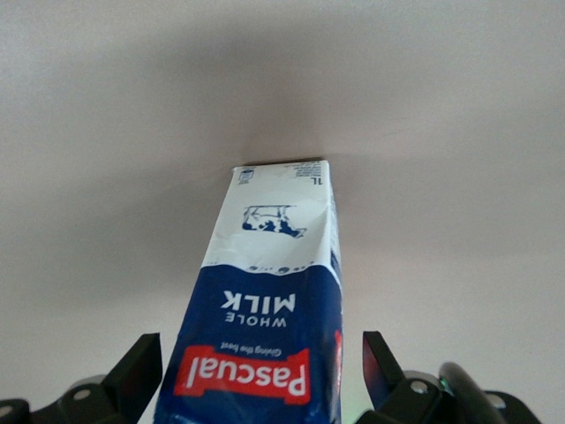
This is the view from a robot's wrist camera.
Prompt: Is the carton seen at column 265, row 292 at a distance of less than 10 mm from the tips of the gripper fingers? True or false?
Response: False

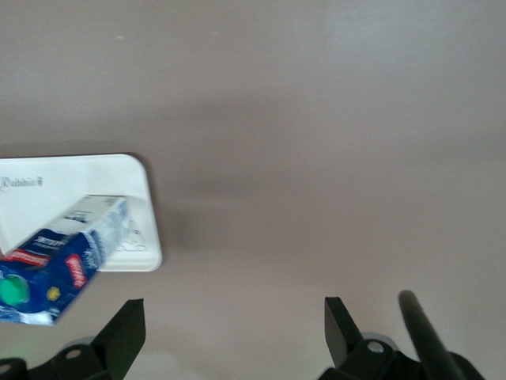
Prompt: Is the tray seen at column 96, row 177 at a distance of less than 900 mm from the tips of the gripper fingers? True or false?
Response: True

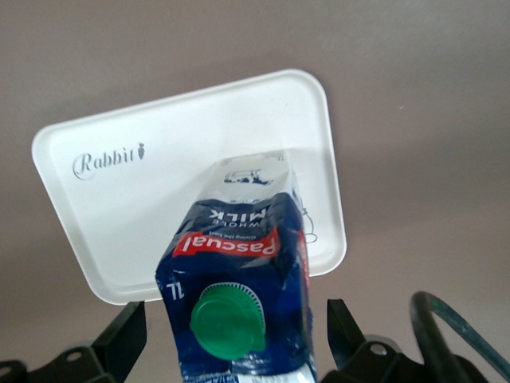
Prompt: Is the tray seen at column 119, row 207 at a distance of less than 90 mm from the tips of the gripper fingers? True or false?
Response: False

